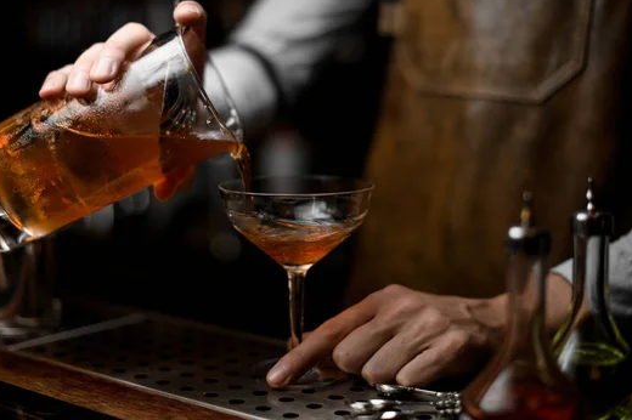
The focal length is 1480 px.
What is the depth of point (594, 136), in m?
1.221
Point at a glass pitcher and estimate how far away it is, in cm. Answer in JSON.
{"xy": [91, 147], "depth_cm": 91.1}
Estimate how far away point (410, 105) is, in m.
1.321
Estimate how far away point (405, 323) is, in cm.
92.7
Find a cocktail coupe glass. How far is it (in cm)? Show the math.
Pixel: (297, 237)
Opposite edges: (294, 176), (304, 387)
Apparent size = sqrt((304 - 294)^2 + (387 - 176)^2) = 211 px
Physical size: about 13.1 cm
Depth = focal length * physical size / apparent size = 1480 * 13.1 / 211 = 91.9 cm
